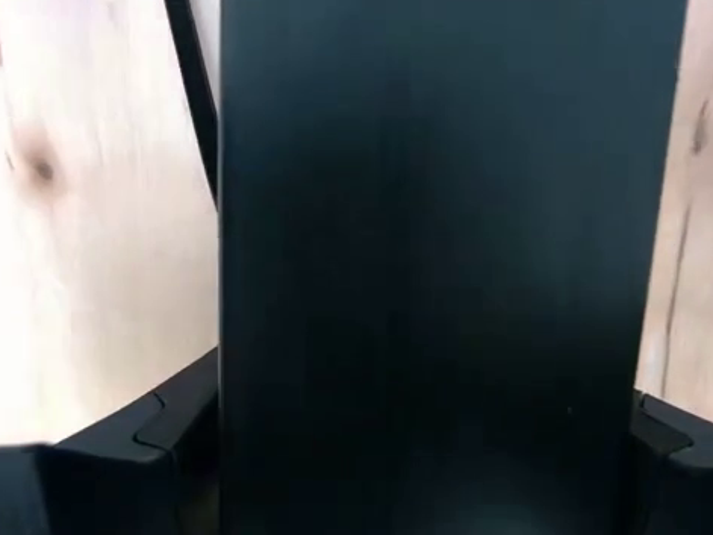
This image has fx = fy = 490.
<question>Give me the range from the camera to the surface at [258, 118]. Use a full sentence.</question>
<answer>The camera is separated from the surface at [258, 118] by 61 mm.</answer>
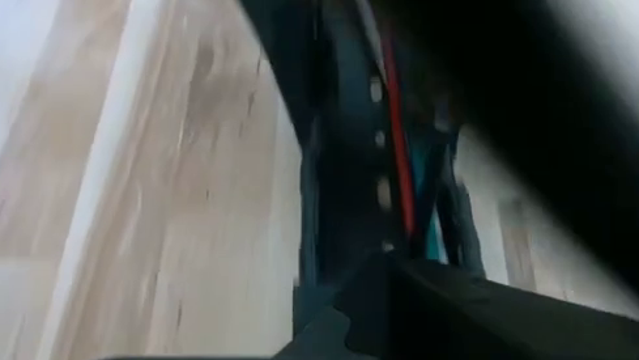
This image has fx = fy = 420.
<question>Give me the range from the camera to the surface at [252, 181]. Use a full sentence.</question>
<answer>The camera is separated from the surface at [252, 181] by 163 mm.</answer>
